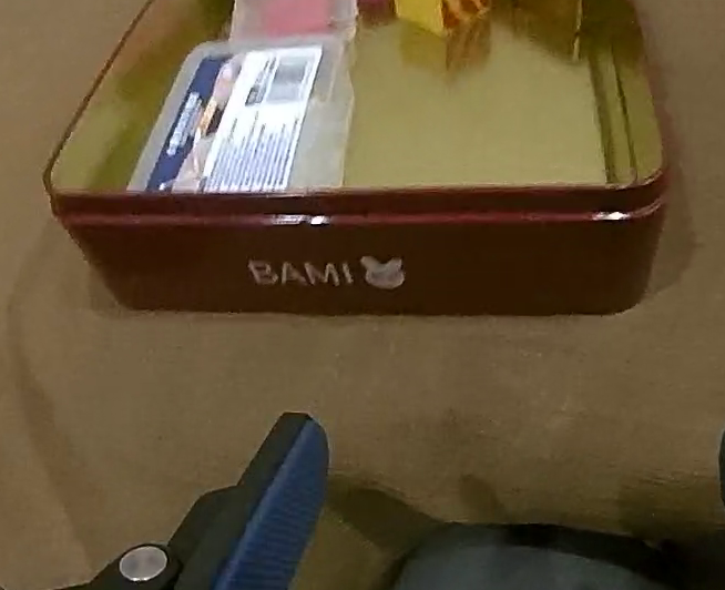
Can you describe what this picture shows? An open dark red tin with a few items inside, including a clear plastic case with a printed label, sits on a brownish surface in front of a blue and black gripper finger.
Based on this photo, what's the distance between the dark red tin near (361,250) and point (29,329) (mm)? 142
Of the dark red tin near (361,250) and point (29,329), which one is farther from the camera? point (29,329)
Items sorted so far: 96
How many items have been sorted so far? So far, 96 items have been sorted.
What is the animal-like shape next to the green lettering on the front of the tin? The lettering is whitish, not green.
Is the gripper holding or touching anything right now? No, nothing that can be seen.
